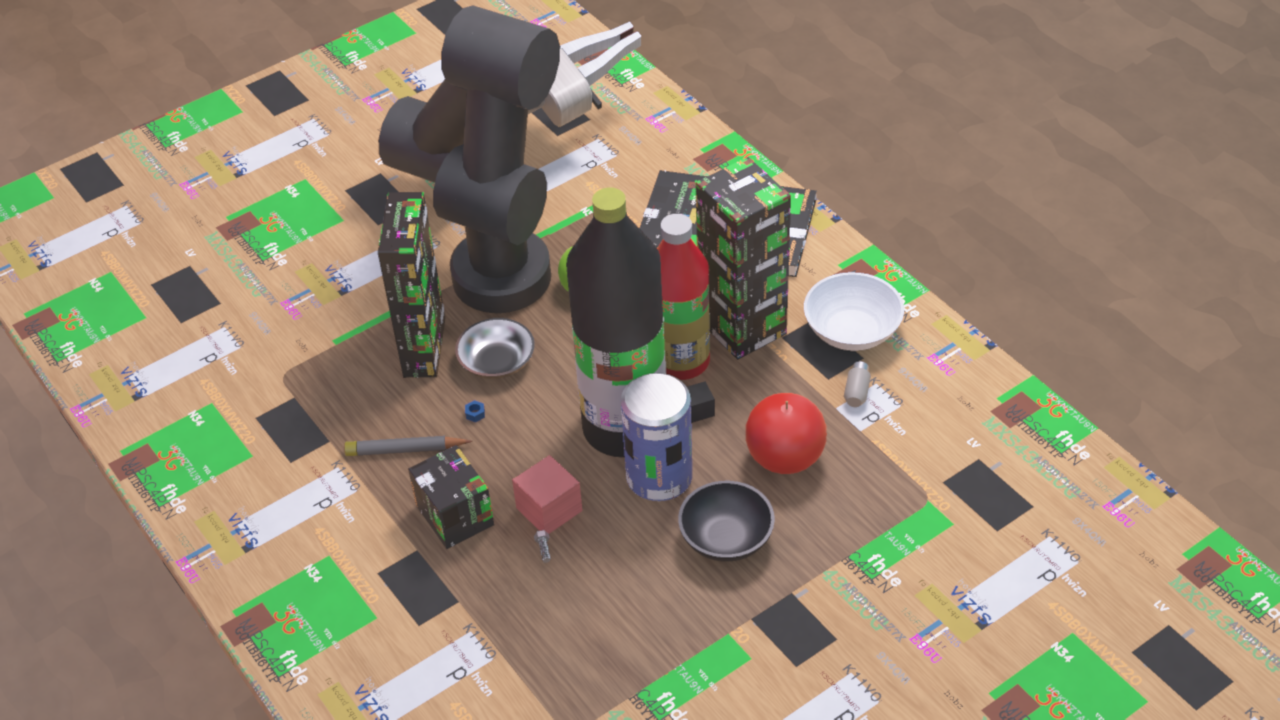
The bottle at (x=684, y=300) lies at a distance from the bowl at (x=853, y=310) of about 0.8 feet.
The distance between the lens and the spot at (x=522, y=156) is 6.1 feet.
Between the nut at (x=473, y=407) and the spot at (x=416, y=36), the one more in the foreground is the nut at (x=473, y=407).
The distance from the nut at (x=473, y=407) to the spot at (x=377, y=449) is 0.4 feet.
The camera is separated from the bottle at (x=684, y=300) by 5.8 feet.
A string stretched from the spot at (x=322, y=632) to the spot at (x=1012, y=677) would measure 2.1 feet.
